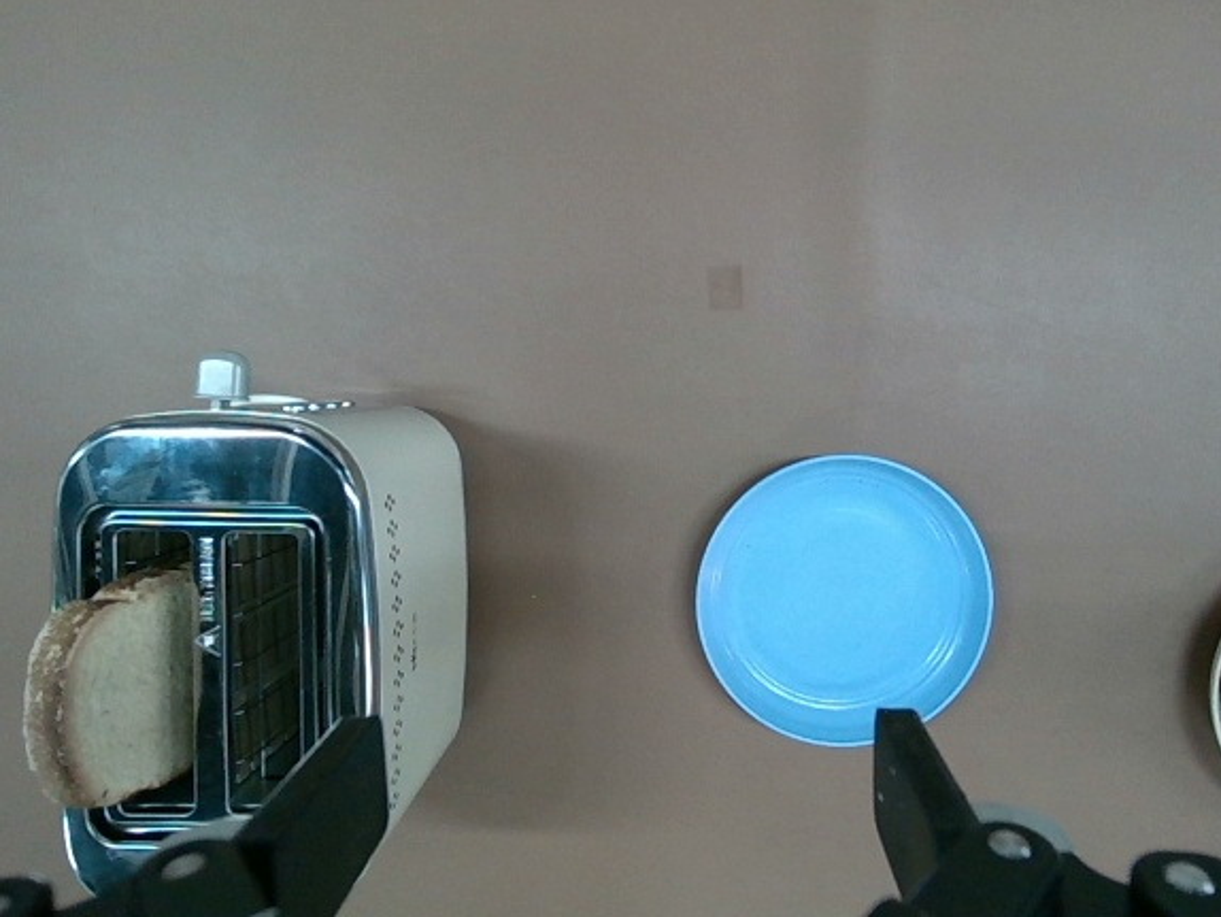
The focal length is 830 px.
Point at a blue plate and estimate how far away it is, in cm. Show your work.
Pixel: (843, 598)
Opposite edges: (698, 601), (992, 601)
Size in the image = 992 − 698 = 294 px
Actual size ≈ 19.7 cm
Depth = focal length × actual size / size in the image = 830 × 19.7 / 294 = 55.6 cm
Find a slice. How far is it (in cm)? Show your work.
Pixel: (111, 694)
Opposite edges: (108, 586), (114, 803)
Size in the image = √((114 − 108)² + (803 − 586)²) = 217 px
Actual size ≈ 9.8 cm
Depth = focal length × actual size / size in the image = 830 × 9.8 / 217 = 37.5 cm
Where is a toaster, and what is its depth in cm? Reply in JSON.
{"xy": [309, 513], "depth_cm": 38.9}
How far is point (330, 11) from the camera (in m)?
0.55
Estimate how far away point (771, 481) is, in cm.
55.3
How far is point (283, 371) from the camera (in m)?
0.57
